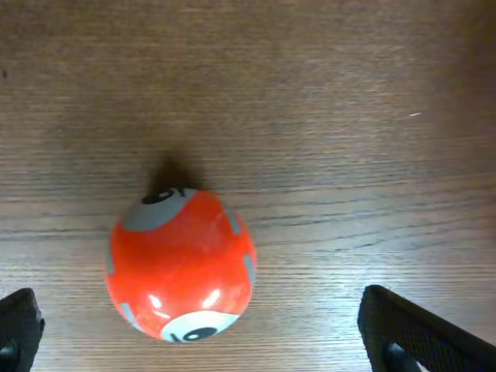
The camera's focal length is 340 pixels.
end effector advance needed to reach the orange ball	1.8 cm
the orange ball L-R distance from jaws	0.6 cm left
